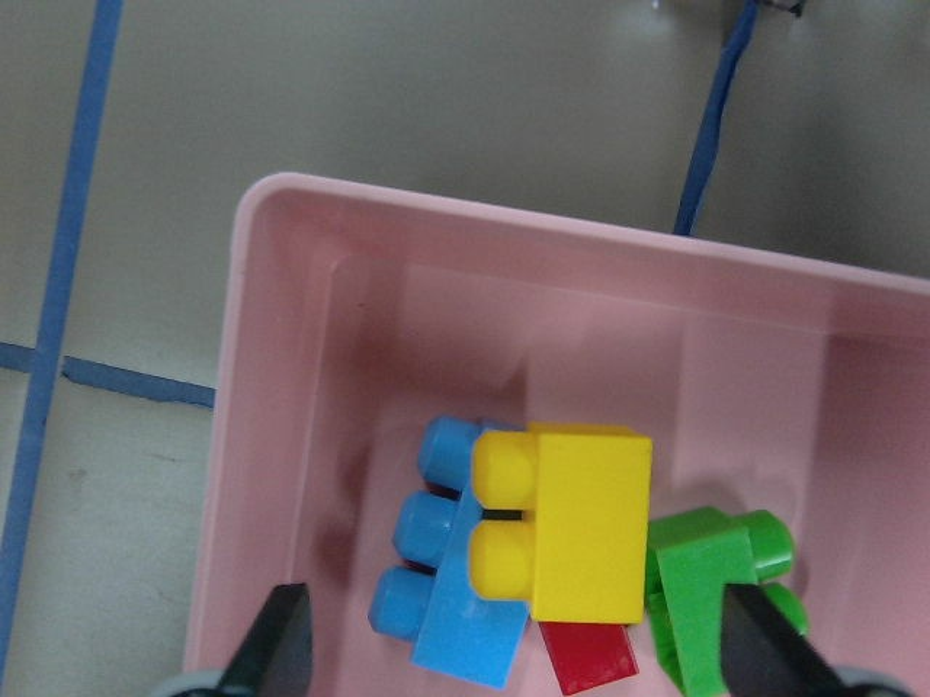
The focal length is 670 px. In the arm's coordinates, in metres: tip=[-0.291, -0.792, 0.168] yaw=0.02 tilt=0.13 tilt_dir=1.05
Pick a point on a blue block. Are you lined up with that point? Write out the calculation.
Blue block: pixel (467, 638)
Going straight down, the gripper lands at: (493, 515)
Gap right in the image ≈ -0.009 m
Gap up in the image ≈ -0.056 m
Image right, in the arm's axes = (cos(yaw), sin(yaw)) = (cos(0.02), sin(0.02)) = (1.000, 0.020)
Image up, in the arm's axes = (-sin(yaw), cos(yaw)) = (-0.020, 1.000)
Move = gap right × image right + gap up × image up = -0.009 × (1.000, 0.020) + (-0.056) × (-0.020, 1.000) = (-0.008, -0.056) m
Target = tip + move = (-0.291, -0.792) + (-0.008, -0.056) = (-0.299, -0.848) m
Length of the move = √((-0.008)² + (-0.056)²) = 0.057 m
Lined up (within 0.02 m)? 0.057 ≥ 0.02, so no
